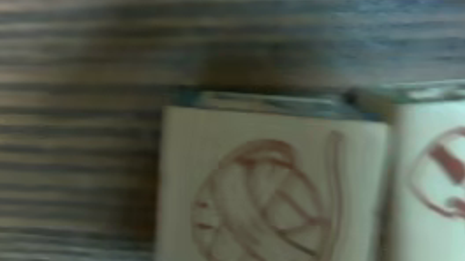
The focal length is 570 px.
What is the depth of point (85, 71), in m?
0.11
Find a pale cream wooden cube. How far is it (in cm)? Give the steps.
Location: (273, 159)
Edge pixels: (159, 199), (378, 219)
Size in pixels = √((378 - 159)² + (219 - 199)²) = 220 px
True size ≈ 2.9 cm
Depth = focal length · true size / size in pixels = 570 · 2.9 / 220 = 7.5 cm
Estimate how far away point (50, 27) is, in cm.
10.5
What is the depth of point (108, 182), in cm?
11.1
